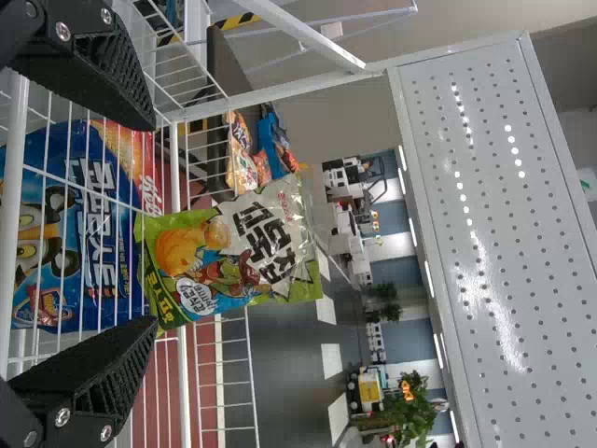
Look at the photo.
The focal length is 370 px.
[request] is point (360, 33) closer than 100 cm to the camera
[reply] No.
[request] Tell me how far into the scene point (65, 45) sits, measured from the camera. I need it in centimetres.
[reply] 10 cm.
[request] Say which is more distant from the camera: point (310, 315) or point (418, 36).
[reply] Point (310, 315).
